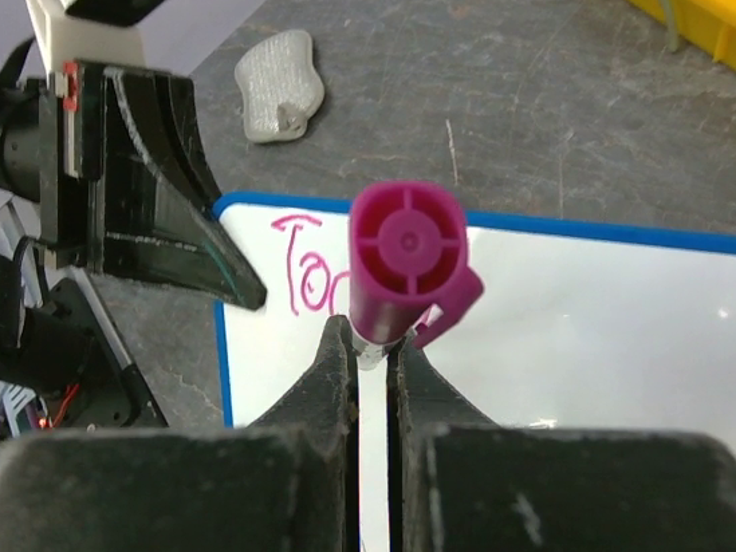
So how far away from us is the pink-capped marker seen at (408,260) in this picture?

0.060 metres

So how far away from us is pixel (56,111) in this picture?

0.228 metres

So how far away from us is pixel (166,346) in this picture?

0.452 metres

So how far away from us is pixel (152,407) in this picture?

0.427 metres

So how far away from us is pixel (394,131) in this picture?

0.454 metres

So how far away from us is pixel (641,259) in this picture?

0.174 metres

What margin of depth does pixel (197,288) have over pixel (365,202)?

0.199 metres

